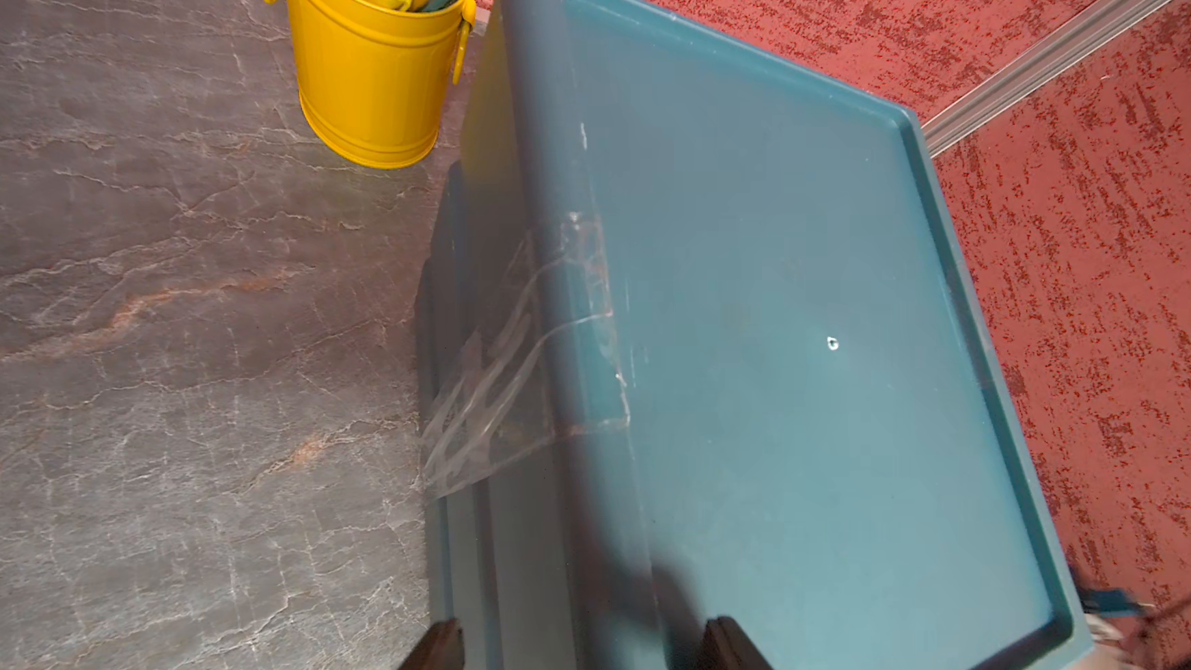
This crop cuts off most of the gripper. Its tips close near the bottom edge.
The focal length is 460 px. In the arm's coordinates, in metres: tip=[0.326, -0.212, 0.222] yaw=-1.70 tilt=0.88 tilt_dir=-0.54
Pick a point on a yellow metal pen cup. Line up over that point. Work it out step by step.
Yellow metal pen cup: pixel (375, 57)
Spot straight below the gripper: (581, 642)
Offset right in the image ≈ -0.066 m
Offset up in the image ≈ 0.256 m
Image right, in the arm's axes = (cos(yaw), sin(yaw)) = (cos(-1.70), sin(-1.70)) = (-0.129, -0.992)
Image up, in the arm's axes = (-sin(yaw), cos(yaw)) = (0.992, -0.129)
Move = offset right × image right + offset up × image up = -0.066 × (-0.129, -0.992) + 0.256 × (0.992, -0.129) = (0.262, 0.032) m
New position = tip + move = (0.326, -0.212) + (0.262, 0.032) = (0.588, -0.180) m
Length of the move = √(0.262² + 0.032²) = 0.264 m
Already lined up (within 0.02 m)? 0.264 ≥ 0.02, so no
